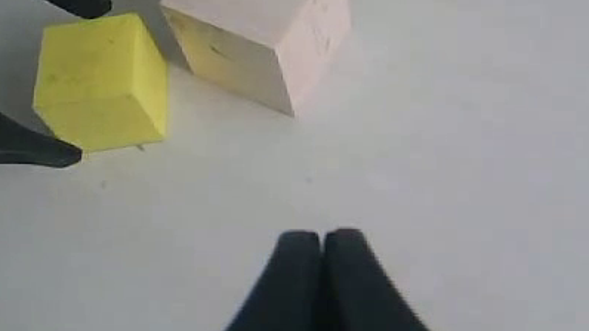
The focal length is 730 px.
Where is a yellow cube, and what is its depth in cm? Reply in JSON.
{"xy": [99, 96], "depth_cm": 41.7}
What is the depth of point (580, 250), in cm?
39.2
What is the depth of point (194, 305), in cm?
40.7
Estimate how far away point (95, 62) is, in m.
0.429
